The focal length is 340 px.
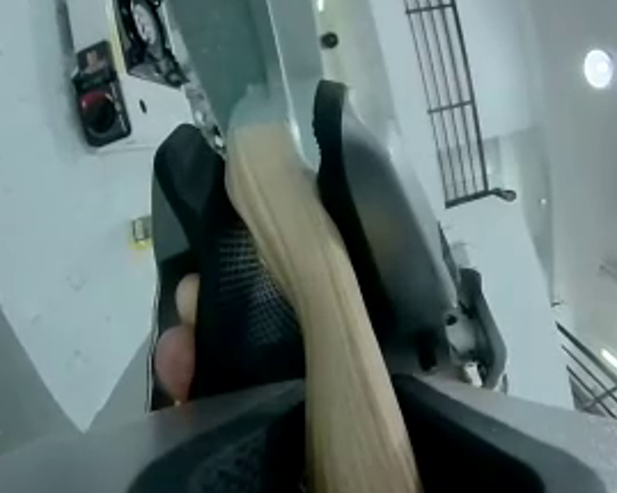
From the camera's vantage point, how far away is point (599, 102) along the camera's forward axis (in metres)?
3.645

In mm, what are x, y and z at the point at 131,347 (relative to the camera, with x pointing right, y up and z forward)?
(-251, -145, 477)

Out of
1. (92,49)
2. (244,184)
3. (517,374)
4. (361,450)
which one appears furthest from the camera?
(517,374)

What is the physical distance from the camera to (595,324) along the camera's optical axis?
515.8cm

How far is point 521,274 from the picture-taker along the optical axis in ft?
9.912

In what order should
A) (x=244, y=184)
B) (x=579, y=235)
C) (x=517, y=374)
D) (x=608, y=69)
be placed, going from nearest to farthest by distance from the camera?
1. (x=244, y=184)
2. (x=517, y=374)
3. (x=608, y=69)
4. (x=579, y=235)

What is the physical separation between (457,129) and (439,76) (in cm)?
89.1

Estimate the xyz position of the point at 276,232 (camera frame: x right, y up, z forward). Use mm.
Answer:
(-9, 4, 99)

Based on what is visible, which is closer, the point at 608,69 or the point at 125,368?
the point at 125,368

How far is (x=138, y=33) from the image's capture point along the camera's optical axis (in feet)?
1.636

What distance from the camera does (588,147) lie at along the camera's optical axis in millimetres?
4174

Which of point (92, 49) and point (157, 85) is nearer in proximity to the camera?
point (92, 49)

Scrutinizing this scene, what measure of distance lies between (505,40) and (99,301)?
594.8 cm

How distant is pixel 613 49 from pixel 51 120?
18.763ft

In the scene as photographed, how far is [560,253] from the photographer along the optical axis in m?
5.353

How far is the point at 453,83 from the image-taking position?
4547mm

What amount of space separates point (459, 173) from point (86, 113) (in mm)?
5583

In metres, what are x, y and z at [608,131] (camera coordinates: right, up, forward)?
(4.333, 1.582, 3.706)

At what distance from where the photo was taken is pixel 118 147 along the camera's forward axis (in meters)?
0.511

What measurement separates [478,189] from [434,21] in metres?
2.823

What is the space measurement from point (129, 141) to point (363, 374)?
52.1 centimetres

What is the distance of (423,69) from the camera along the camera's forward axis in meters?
4.470

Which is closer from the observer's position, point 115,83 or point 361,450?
point 361,450
